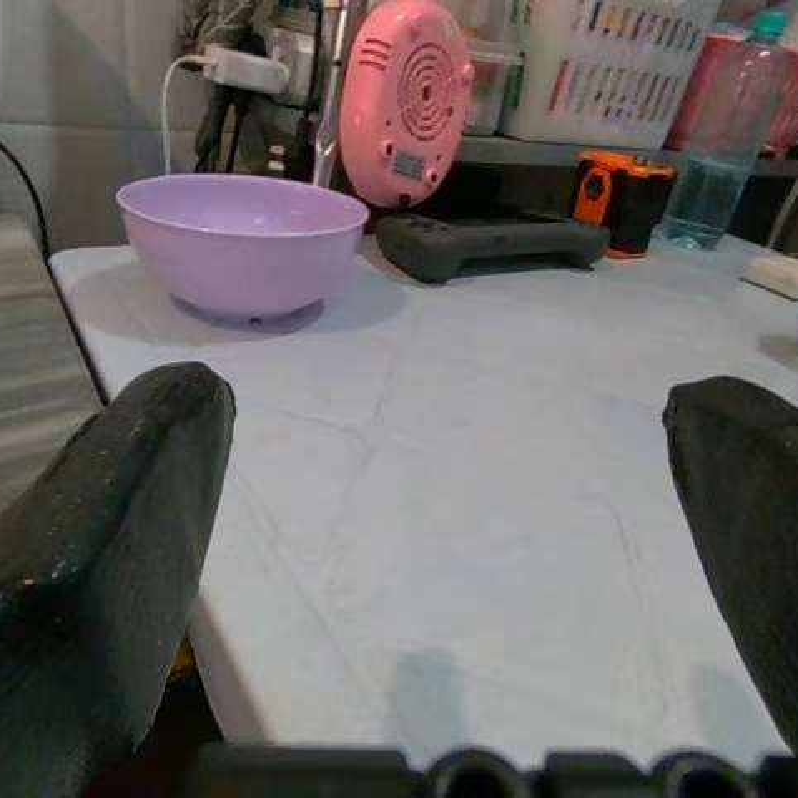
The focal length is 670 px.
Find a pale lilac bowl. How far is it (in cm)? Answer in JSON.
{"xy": [240, 245], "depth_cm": 34.8}
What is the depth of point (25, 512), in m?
0.061
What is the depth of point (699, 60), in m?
0.726
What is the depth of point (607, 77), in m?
0.669
